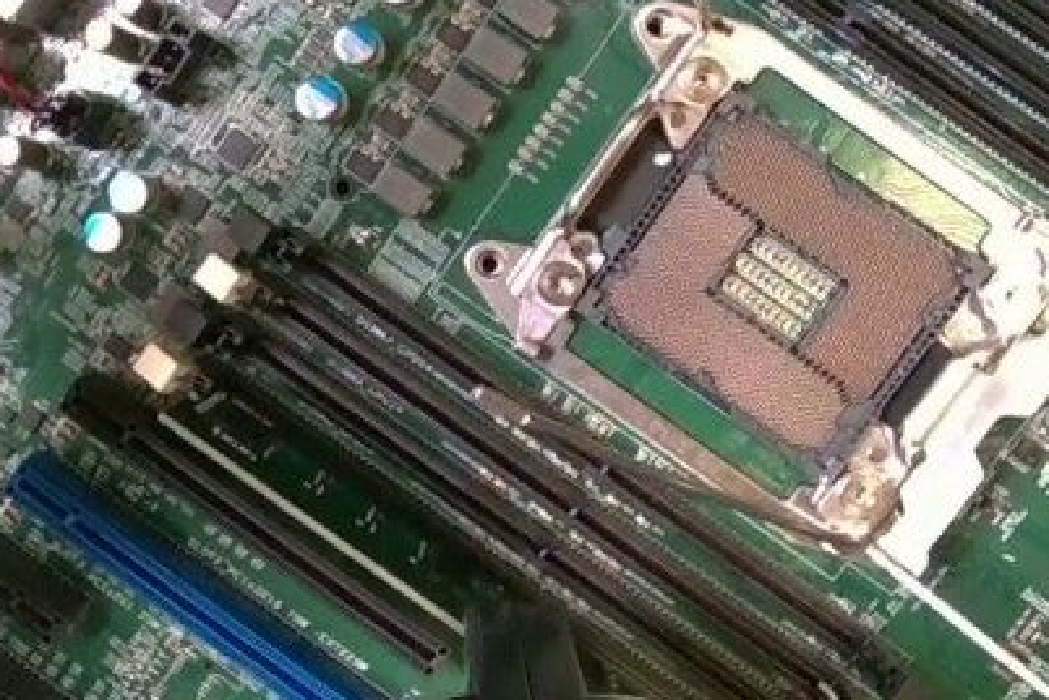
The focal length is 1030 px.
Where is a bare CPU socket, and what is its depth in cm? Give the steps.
Pixel: (781, 296)
Endpoints: (653, 196), (906, 376)
Size in pixels = sqrt((906 - 653)^2 + (376 - 196)^2) = 310 px
Real size ≈ 5.9 cm
Depth = focal length * real size / size in pixels = 1030 * 5.9 / 310 = 19.6 cm
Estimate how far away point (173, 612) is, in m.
0.199
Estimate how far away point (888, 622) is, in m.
0.199
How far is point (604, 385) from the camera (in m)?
0.199
